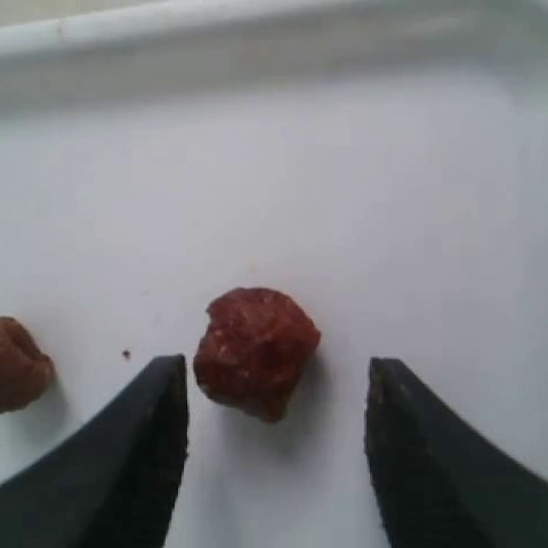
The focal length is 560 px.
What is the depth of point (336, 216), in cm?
13.0
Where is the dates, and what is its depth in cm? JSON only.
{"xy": [254, 351], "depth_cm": 11.8}
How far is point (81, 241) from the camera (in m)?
0.144
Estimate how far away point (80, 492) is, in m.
0.069
